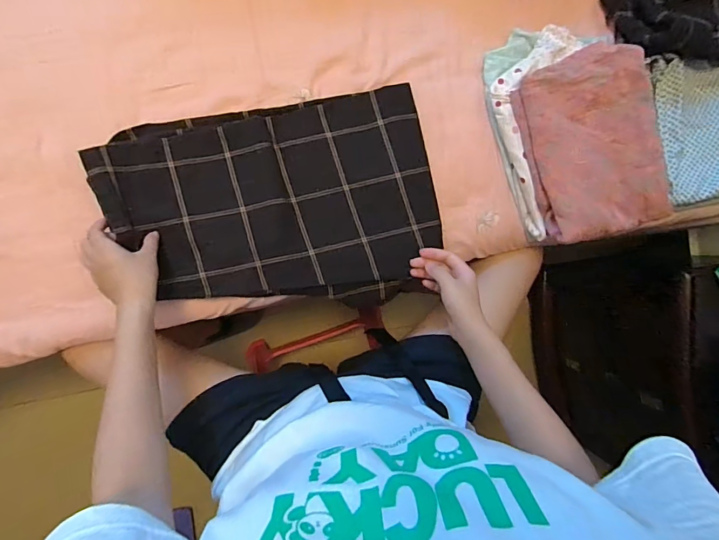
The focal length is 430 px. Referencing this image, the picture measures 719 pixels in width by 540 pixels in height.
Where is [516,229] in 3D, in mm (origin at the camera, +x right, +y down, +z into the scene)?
(244, -63, 665)

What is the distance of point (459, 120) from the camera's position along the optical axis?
2.061 feet

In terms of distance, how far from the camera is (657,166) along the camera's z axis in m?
0.566

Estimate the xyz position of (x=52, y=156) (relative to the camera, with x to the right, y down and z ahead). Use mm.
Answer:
(-409, -151, 571)

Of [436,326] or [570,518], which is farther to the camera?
[436,326]

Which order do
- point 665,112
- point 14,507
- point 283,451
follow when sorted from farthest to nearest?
point 14,507 → point 665,112 → point 283,451

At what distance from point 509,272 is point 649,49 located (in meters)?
0.375

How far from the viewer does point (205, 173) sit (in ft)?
1.914

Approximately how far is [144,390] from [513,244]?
54.8 centimetres

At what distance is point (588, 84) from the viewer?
57.5 centimetres

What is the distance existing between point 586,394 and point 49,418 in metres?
1.411

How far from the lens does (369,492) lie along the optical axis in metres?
0.306

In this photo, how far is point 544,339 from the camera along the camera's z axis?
1124 mm

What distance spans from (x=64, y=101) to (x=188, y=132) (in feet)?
0.532

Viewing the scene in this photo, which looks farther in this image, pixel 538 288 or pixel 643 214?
pixel 538 288

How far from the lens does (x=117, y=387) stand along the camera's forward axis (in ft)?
1.461

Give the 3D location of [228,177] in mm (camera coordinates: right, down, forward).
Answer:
(-179, -127, 589)

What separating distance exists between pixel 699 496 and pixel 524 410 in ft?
0.645

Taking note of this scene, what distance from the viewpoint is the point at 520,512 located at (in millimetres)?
265

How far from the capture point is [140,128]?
0.577m

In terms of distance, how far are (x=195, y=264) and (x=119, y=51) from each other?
0.310 metres

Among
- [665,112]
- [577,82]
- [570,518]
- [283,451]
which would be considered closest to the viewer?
[570,518]
